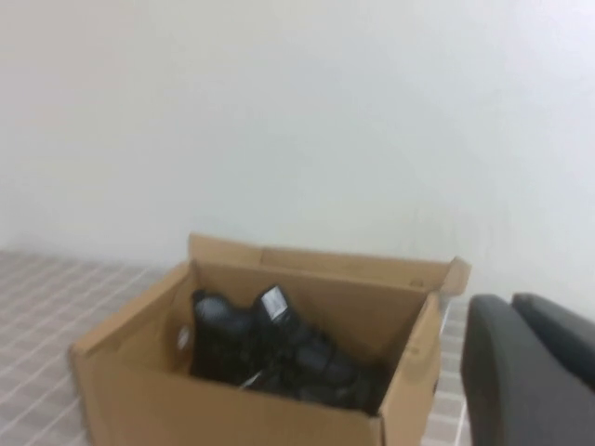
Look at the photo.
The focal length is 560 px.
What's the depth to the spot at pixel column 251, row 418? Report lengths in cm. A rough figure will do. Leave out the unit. 49
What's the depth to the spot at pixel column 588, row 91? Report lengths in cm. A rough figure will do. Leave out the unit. 65
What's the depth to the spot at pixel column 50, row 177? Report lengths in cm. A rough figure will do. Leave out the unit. 104
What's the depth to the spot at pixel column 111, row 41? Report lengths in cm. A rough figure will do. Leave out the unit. 87
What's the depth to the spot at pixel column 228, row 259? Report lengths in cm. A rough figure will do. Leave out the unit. 78
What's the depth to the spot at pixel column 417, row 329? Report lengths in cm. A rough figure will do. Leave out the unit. 53
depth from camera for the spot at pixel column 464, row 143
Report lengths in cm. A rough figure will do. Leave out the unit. 72
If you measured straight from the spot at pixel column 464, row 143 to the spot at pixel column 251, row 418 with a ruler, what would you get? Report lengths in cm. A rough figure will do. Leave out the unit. 44
